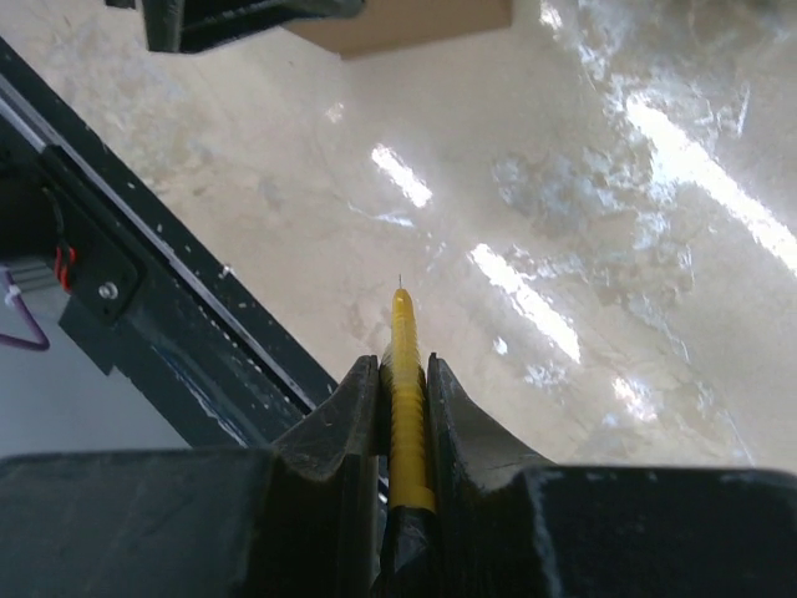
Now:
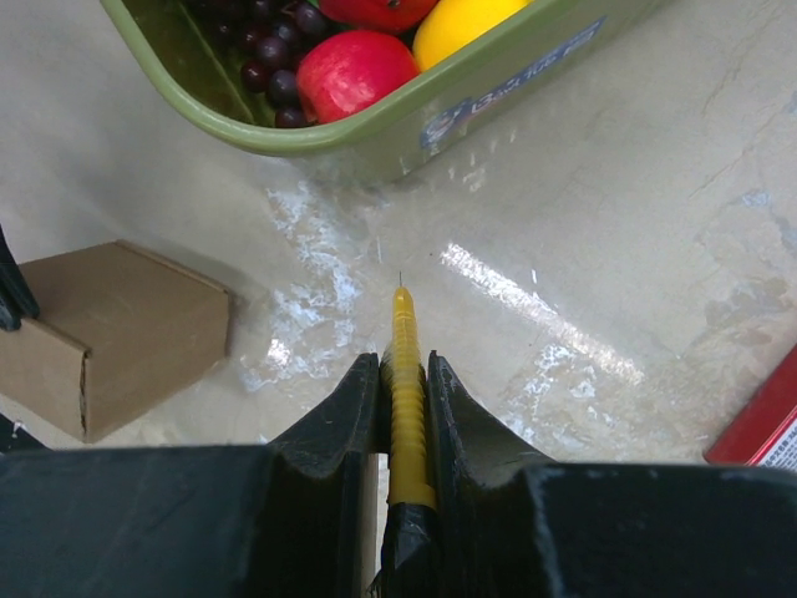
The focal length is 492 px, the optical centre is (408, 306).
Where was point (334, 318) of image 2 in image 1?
[638, 208]
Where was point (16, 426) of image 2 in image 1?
[225, 271]
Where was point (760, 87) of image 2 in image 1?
out of view
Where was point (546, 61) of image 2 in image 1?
out of view
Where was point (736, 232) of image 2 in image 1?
out of view
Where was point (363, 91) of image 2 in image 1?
out of view
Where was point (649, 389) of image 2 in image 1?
out of view
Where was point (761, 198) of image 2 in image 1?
out of view
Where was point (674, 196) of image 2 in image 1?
out of view
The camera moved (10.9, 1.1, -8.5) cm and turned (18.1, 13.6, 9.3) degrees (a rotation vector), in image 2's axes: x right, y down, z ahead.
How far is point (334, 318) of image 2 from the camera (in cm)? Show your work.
In image 1: (638, 208)
Lens distortion: small
With the camera's turn undone = (638, 208) rotated by (-18.1, -13.6, -9.3) degrees = (500, 343)
Shift in x = 500 - 334 = 166 px
Pixels from centre = 500 - 408 = 92 px
Depth = (focal length * move right - pixels from centre * move ahead) / shift = (492 * 10.9 - 92 * (-8.5)) / 166 = (5362.8 - (-782)) / 166 = 6144.8 / 166 = 37.0 cm
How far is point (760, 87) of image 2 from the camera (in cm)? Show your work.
In image 1: out of view, so can't triangulate
Depth ≈ 33.8 cm
